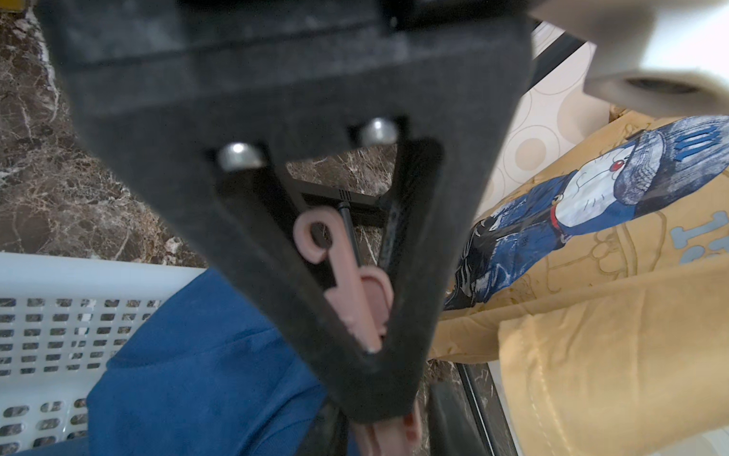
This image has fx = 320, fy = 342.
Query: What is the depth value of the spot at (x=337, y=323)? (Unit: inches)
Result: In this image, the depth of the spot at (x=337, y=323) is roughly 2.7in.
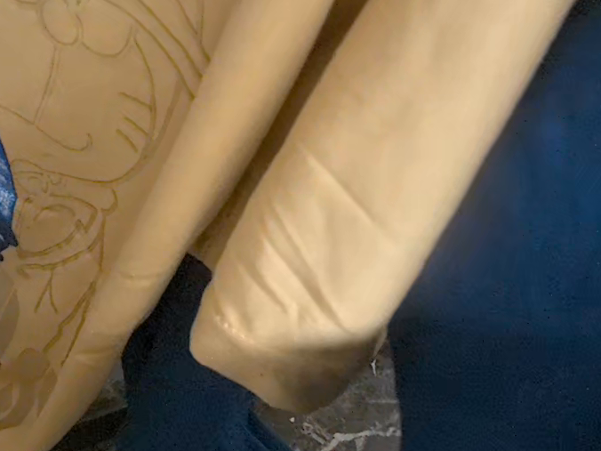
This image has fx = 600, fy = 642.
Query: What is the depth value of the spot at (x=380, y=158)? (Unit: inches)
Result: In this image, the depth of the spot at (x=380, y=158) is roughly 5.3in.
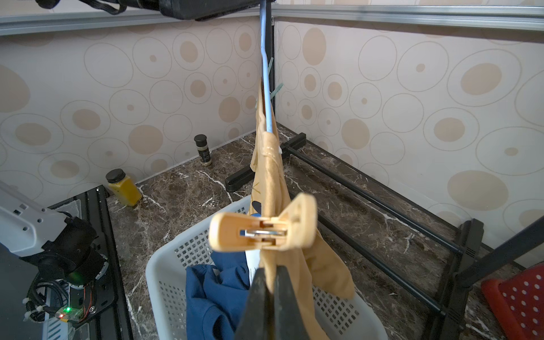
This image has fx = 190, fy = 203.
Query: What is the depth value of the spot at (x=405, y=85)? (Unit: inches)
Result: In this image, the depth of the spot at (x=405, y=85) is roughly 19.7in.
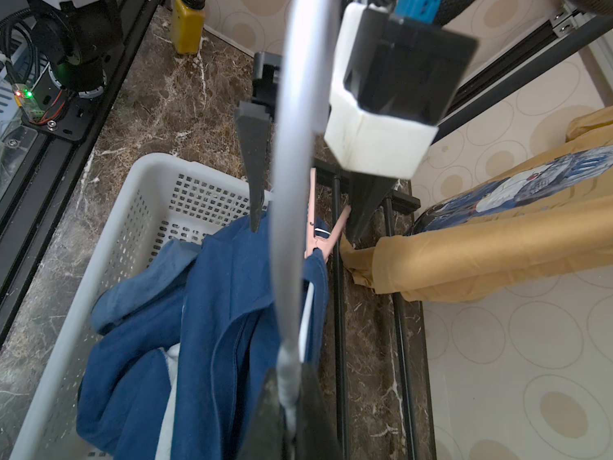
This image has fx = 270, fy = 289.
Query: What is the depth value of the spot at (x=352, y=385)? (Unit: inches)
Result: In this image, the depth of the spot at (x=352, y=385) is roughly 20.2in.
